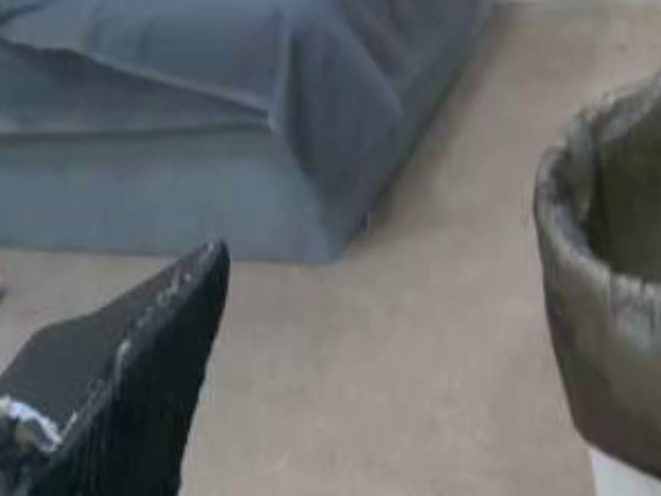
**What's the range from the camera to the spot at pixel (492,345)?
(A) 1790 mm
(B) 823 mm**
B

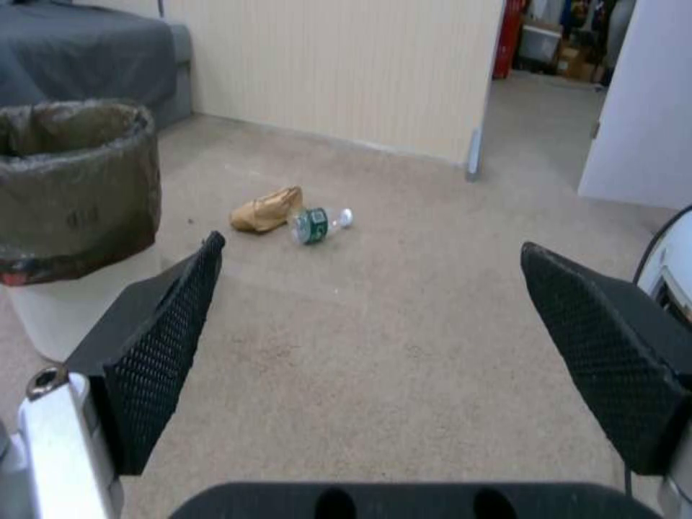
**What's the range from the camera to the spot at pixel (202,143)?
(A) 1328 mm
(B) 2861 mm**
A

